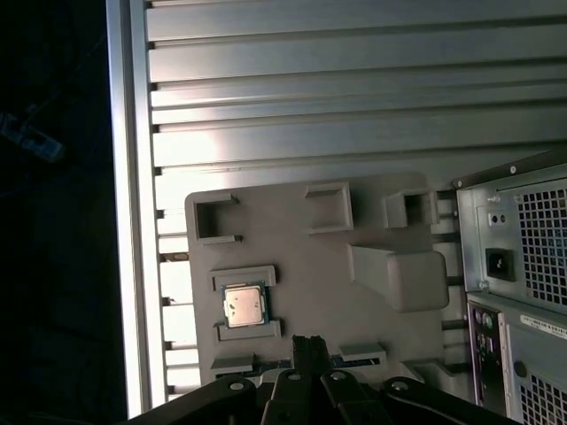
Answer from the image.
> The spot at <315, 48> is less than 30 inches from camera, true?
yep
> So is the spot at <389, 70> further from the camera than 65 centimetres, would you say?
nope
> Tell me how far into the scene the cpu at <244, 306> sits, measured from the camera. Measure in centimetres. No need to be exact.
The depth is 30 centimetres.
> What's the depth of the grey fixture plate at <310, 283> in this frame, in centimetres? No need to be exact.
Looks like 31 centimetres.
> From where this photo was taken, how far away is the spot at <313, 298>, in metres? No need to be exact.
It's roughly 0.31 metres from the lens.
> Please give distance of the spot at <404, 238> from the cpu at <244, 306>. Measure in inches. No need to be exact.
Approximately 6 inches.
